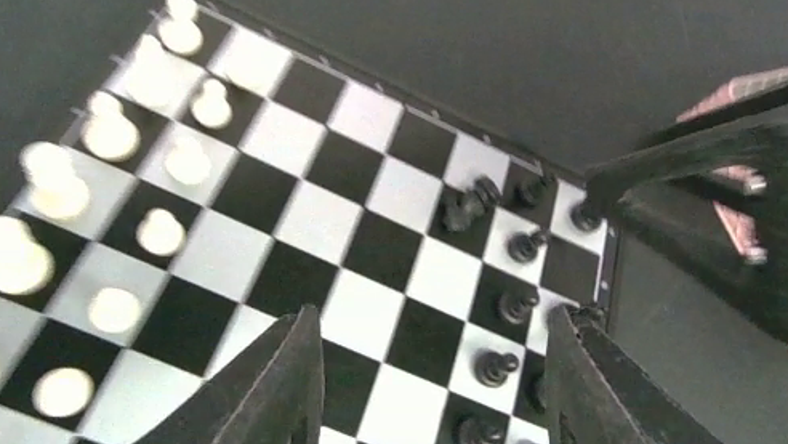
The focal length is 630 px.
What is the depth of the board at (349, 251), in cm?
29.5
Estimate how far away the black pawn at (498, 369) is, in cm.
28.5
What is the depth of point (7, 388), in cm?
21.6
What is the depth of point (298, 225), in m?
0.282
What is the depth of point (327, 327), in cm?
26.5
